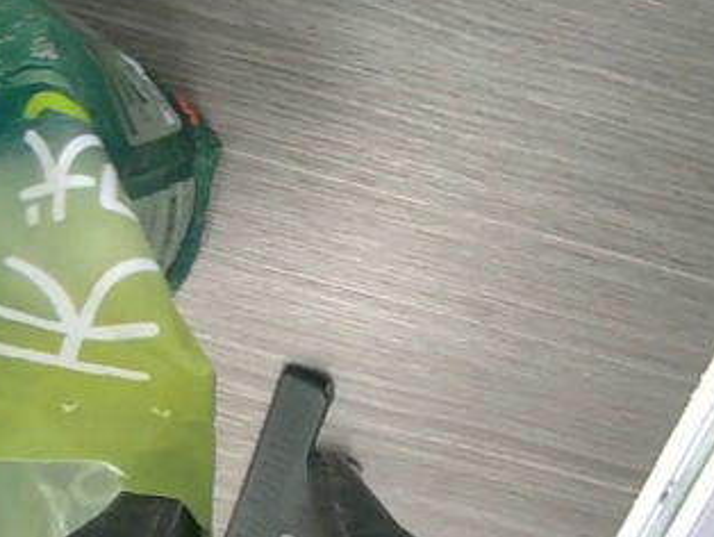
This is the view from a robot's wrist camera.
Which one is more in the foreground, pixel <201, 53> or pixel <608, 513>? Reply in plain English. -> It looks like pixel <201, 53> is nearer.
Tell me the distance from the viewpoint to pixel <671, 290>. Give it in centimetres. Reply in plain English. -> Somewhere near 33.2 centimeters.
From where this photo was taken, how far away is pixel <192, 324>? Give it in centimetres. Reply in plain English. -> It's 33.5 centimeters away.
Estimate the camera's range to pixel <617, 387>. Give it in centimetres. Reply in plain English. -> The camera is 34.5 centimeters from pixel <617, 387>.
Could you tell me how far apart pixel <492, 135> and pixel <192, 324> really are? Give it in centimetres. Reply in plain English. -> Close to 12.8 centimeters.
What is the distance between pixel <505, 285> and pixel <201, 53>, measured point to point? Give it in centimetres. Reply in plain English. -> Somewhere around 13.5 centimeters.
